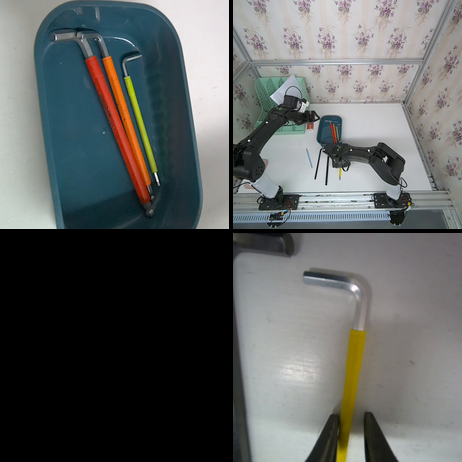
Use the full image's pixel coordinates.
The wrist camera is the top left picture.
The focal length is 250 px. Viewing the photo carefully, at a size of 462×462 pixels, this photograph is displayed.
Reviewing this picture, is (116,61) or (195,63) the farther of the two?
(195,63)

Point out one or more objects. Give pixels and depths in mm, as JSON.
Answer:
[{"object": "orange hex key", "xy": [124, 108], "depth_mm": 310}, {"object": "lime hex key", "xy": [140, 124], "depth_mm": 325}]

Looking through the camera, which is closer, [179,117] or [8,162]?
[8,162]

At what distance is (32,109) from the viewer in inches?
10.62

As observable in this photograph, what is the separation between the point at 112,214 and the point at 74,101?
13.3 cm

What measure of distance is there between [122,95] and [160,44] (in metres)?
0.07

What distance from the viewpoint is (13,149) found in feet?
0.85

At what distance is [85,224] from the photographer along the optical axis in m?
0.29

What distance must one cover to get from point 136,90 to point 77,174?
0.12 m

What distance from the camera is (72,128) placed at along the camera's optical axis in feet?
0.94

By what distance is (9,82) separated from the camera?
0.26 meters

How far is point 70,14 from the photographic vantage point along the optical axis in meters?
0.24

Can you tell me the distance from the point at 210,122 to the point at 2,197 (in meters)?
0.30

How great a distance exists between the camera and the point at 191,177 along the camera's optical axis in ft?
0.97

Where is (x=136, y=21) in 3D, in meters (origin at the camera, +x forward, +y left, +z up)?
(0.281, -0.025, 0.101)

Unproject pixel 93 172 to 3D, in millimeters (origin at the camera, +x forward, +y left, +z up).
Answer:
(296, 24, -62)

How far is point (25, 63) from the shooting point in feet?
0.88

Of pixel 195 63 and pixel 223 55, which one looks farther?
pixel 223 55
